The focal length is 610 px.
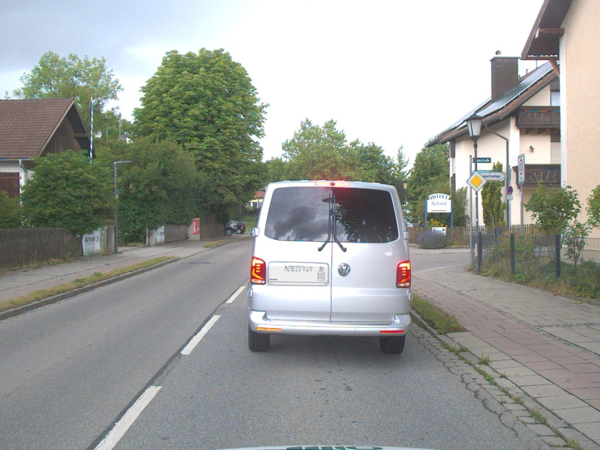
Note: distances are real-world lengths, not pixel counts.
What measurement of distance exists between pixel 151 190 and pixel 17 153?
28.6 ft

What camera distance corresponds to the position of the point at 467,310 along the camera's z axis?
10052mm

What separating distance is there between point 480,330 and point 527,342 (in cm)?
93

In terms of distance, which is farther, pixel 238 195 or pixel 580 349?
pixel 238 195

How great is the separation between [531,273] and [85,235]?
15690mm

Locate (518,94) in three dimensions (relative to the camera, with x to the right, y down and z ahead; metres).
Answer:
(12.34, -7.04, 34.20)

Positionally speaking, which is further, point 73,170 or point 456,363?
point 73,170

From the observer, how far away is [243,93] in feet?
159

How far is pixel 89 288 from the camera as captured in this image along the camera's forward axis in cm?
1319

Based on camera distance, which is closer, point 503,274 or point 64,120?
point 503,274

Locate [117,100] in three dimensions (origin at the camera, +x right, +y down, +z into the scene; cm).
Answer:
(-1342, -873, 4446)

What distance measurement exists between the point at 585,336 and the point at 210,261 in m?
17.1

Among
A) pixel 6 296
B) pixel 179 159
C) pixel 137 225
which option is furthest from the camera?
pixel 179 159

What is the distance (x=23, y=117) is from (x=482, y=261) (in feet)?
105

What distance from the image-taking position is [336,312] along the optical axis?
639cm

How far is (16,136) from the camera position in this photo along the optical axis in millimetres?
36410

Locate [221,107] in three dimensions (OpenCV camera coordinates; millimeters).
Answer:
(-5973, -8539, 45970)

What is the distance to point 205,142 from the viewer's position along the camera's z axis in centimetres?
4442

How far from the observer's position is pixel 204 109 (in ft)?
150

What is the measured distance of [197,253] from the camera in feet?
92.6

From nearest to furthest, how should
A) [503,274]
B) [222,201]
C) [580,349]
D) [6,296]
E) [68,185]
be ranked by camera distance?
[580,349] < [6,296] < [503,274] < [68,185] < [222,201]

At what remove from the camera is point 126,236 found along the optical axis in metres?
33.4

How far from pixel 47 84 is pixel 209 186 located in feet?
43.2
